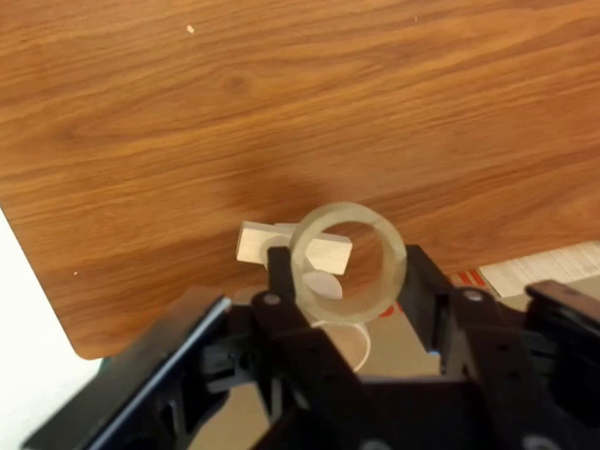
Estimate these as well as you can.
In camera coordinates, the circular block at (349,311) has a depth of 167 mm.
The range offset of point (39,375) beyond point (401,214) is 885 mm.
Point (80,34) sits 317 mm from the camera.
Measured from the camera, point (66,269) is 389 mm away.
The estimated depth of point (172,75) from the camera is 337 mm.
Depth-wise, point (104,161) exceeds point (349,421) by 281 mm.
